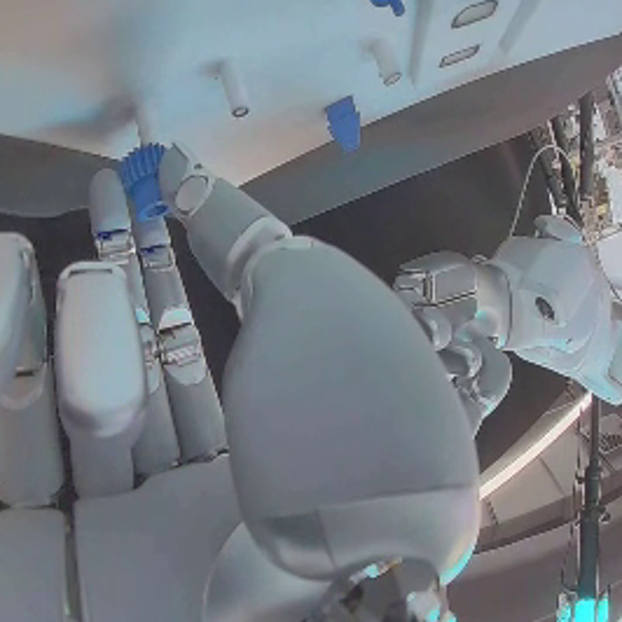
### Given point x=309, y=78 and point x=45, y=8, return the one farther from the camera.
Point x=309, y=78.

### Point x=164, y=57 vs point x=340, y=90, which is nearer the lens?
Point x=164, y=57.

### Compute the depth of point x=344, y=47 in camera coordinates.
5.3 in.

### Verify: point x=454, y=99 has smaller depth from the camera than point x=438, y=33. Yes or no?
No.

### Please compute the straight-line distance between point x=454, y=99 and point x=309, y=78.
6.8 in.

### What is the direct line distance between point x=344, y=47 and point x=45, y=8?
5.1 in.

